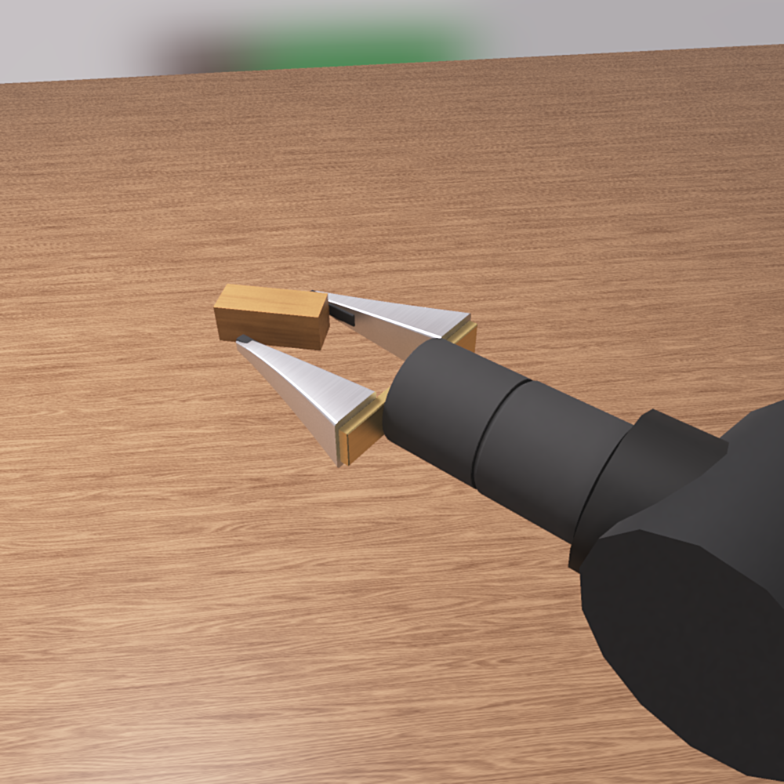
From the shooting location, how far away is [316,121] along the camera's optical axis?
3465 mm

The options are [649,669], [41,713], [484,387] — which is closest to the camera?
[649,669]

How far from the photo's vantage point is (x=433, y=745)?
1153mm

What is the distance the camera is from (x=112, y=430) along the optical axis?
176.4 centimetres

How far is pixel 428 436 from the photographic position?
349mm

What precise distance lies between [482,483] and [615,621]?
8.1cm

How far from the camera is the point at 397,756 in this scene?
114.0 cm

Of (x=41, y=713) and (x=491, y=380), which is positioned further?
(x=41, y=713)

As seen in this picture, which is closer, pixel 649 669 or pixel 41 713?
pixel 649 669

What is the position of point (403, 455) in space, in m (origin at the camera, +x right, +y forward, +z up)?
(0.026, 1.667, -0.144)

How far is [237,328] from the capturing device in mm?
426

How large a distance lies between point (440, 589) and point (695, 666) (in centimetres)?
113.8

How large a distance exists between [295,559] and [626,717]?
2.135 ft

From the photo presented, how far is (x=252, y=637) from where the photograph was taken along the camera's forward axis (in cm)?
131.1

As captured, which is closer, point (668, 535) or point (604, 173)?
point (668, 535)

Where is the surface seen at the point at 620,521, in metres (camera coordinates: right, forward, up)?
(0.090, 0.291, -0.051)

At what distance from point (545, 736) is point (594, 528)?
1001mm

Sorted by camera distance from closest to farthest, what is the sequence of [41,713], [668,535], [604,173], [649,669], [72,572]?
1. [668,535]
2. [649,669]
3. [41,713]
4. [72,572]
5. [604,173]

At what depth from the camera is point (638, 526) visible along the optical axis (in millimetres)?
270

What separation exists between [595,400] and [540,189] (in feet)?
4.140

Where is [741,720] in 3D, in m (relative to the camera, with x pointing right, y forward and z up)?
(0.126, 0.267, -0.118)

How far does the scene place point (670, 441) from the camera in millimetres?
300

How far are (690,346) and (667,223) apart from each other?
75.2 cm
